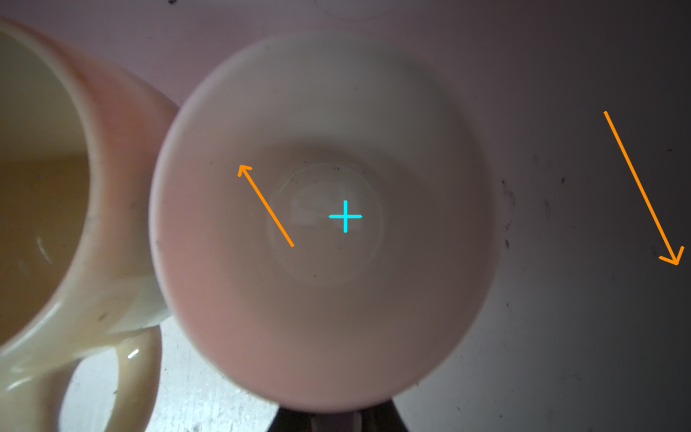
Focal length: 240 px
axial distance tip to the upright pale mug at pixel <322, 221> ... 58 mm
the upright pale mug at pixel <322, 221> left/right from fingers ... 8 mm to the left
